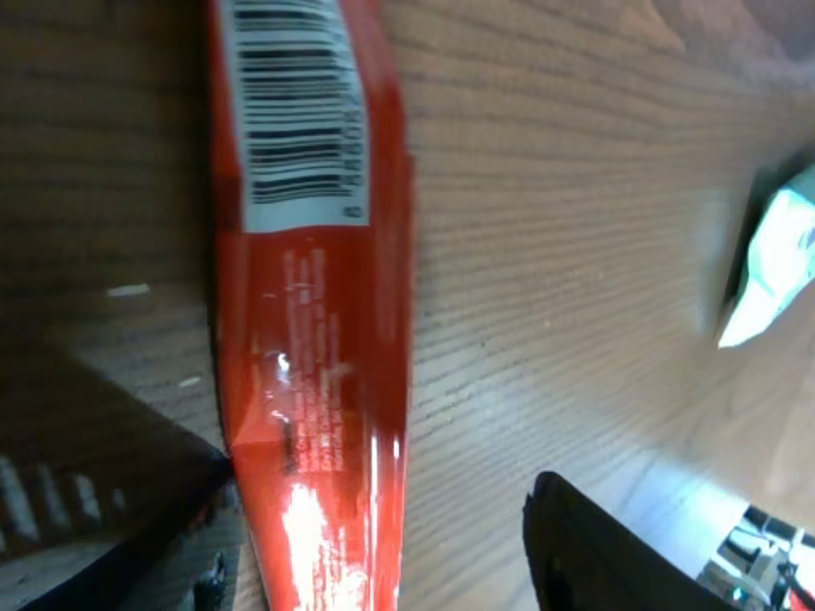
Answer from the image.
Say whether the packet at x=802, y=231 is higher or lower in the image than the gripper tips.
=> higher
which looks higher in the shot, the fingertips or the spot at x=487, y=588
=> the fingertips
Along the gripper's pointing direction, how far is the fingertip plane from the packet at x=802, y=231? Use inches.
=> 6.9in
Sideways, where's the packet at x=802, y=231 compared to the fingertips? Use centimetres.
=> 20.1cm right
